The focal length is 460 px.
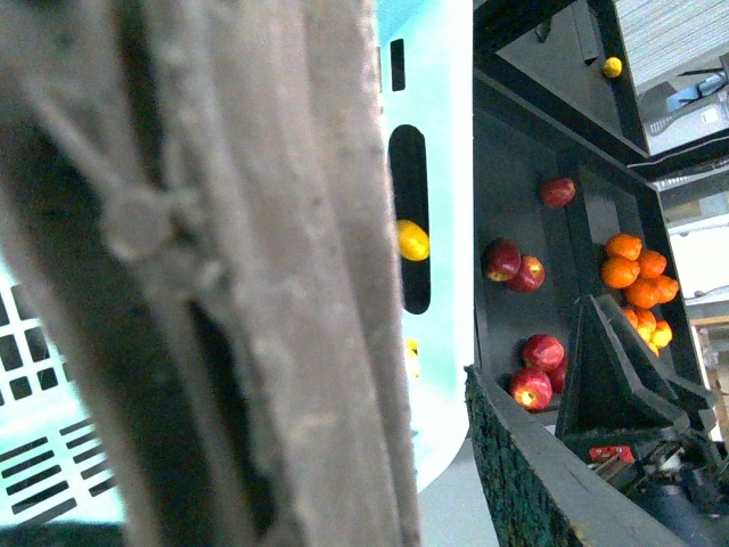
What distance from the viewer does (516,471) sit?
7.5cm

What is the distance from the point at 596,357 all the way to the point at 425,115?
0.15 m

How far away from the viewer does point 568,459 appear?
0.233ft

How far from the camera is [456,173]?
0.802 ft

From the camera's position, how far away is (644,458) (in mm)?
186

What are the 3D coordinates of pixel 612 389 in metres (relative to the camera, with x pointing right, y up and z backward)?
(0.111, -0.049, -0.201)

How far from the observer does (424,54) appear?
9.65 inches

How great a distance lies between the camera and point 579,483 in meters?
0.07

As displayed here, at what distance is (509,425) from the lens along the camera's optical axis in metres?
0.08

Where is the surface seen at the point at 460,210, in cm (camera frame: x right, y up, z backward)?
(5.2, 3.8, -24.5)

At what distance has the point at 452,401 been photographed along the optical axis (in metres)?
0.24

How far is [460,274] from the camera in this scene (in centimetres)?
24.3

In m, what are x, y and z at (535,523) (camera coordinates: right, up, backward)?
(0.026, -0.037, -0.068)
